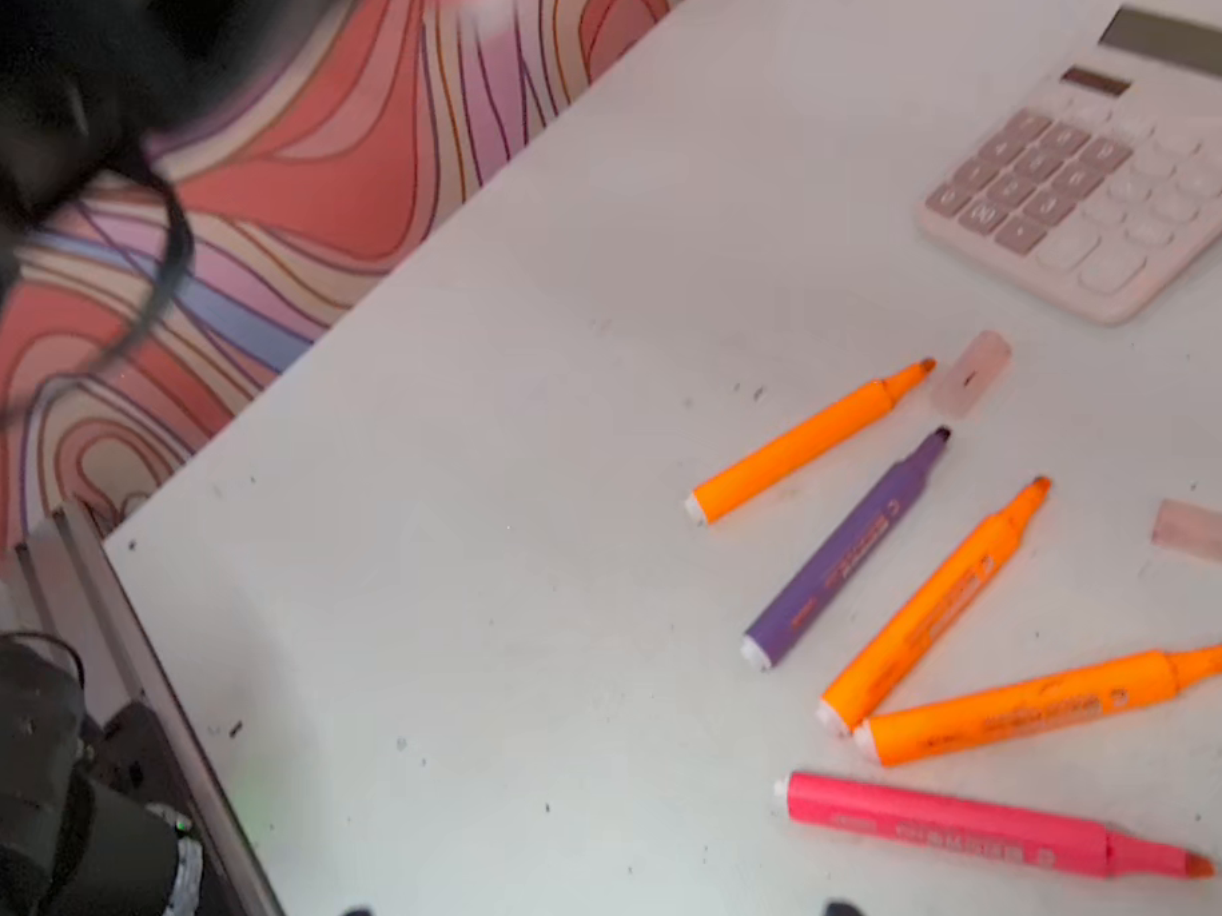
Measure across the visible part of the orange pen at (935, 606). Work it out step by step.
Actual size ≈ 12.1 cm
Edge pixels: (829, 722), (1050, 482)
Size in the image = √((1050 − 829)² + (722 − 482)²) = 326 px
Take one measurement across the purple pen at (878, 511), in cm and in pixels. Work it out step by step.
Actual size ≈ 12.2 cm
Edge pixels: (749, 661), (949, 430)
Size in the image = √((949 − 749)² + (661 − 430)²) = 306 px
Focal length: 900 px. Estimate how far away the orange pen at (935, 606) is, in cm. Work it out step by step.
Depth = focal length × actual size ÷ size in the image = 900 × 12.1 ÷ 326 = 33.4 cm
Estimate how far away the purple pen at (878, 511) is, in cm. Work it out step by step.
Depth = focal length × actual size ÷ size in the image = 900 × 12.2 ÷ 306 = 35.9 cm
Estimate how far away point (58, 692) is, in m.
0.32
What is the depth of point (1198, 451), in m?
0.33
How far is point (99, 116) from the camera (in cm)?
11.4
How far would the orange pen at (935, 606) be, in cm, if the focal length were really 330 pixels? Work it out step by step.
Depth = focal length × actual size ÷ size in the image = 330 × 12.1 ÷ 326 = 12.2 cm
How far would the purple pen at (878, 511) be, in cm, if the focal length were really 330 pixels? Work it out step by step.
Depth = focal length × actual size ÷ size in the image = 330 × 12.2 ÷ 306 = 13.2 cm
